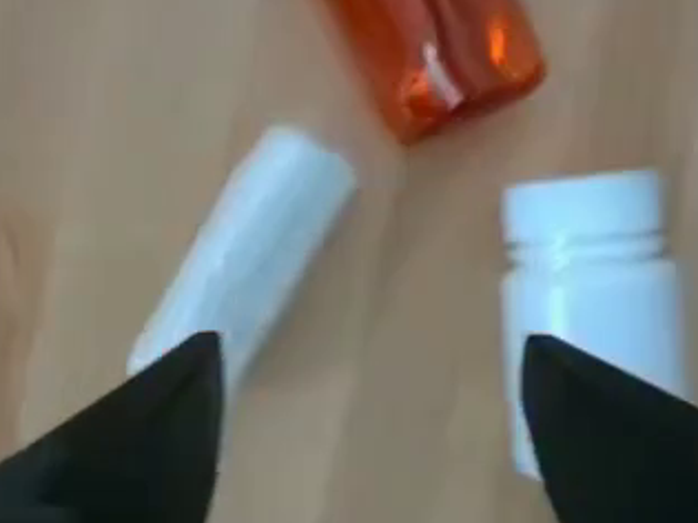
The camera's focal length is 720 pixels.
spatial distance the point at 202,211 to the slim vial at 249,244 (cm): 2.8
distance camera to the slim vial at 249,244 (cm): 21.4
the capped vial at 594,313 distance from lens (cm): 19.4
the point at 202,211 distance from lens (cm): 23.1
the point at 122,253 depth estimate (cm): 23.0
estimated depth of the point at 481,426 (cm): 24.5
